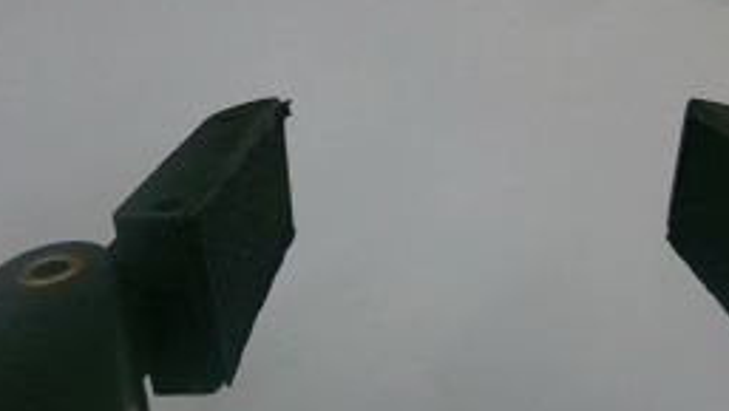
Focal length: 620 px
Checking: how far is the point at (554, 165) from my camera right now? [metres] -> Around 0.244m.
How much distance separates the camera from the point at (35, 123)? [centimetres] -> Around 25.5cm.
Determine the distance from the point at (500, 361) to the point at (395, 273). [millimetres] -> Around 44mm.
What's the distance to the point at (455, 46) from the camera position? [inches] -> Around 12.0in.
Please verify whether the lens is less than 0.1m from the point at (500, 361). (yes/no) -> No.
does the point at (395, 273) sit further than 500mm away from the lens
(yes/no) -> No.
